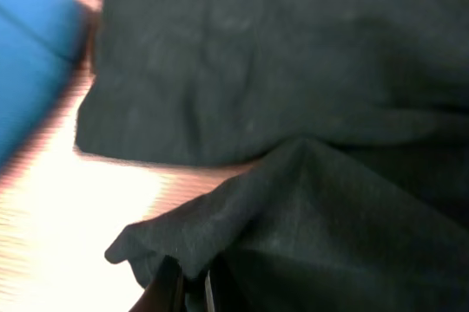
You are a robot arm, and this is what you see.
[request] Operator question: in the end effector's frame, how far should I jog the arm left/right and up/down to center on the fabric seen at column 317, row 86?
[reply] 4.2 cm to the right; 5.1 cm up
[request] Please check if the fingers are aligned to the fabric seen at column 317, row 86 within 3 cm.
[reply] No
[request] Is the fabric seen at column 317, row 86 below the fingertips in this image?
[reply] No
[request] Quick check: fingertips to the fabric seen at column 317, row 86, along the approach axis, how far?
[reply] 2.7 cm
